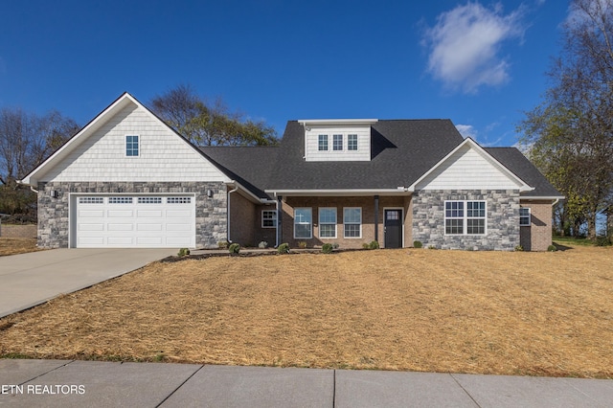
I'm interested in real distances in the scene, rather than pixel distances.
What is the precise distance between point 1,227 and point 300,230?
69.6 feet

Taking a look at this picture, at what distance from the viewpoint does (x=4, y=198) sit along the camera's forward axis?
31.5 m

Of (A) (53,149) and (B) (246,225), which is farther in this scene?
(A) (53,149)

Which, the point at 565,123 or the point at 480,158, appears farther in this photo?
the point at 565,123

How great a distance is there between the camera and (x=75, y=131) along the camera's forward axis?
35812 mm

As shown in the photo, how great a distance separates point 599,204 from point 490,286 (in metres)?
22.5

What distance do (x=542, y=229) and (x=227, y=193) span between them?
16.0 meters

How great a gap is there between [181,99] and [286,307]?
36.9 meters

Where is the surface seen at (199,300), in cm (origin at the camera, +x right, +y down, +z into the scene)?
(-214, 193, 680)

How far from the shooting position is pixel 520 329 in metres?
5.44

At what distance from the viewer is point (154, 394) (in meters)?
3.46

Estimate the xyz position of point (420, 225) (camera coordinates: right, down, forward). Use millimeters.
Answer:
(5128, 974, 15344)

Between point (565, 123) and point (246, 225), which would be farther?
point (565, 123)

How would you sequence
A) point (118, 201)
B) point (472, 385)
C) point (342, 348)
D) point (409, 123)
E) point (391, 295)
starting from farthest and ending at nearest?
1. point (409, 123)
2. point (118, 201)
3. point (391, 295)
4. point (342, 348)
5. point (472, 385)

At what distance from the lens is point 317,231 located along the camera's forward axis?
17.2m

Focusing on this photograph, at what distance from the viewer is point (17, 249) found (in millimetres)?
14039

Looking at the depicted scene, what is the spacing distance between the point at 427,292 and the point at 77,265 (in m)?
10.0

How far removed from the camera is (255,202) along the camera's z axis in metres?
18.8

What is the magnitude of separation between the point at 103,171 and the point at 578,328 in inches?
658

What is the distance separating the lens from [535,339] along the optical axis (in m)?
5.09

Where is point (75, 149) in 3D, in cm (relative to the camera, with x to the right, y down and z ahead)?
(-1022, -239, 1500)

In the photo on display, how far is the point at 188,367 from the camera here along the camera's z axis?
4.11m

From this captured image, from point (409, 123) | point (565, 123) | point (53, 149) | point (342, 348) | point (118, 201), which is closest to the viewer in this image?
point (342, 348)
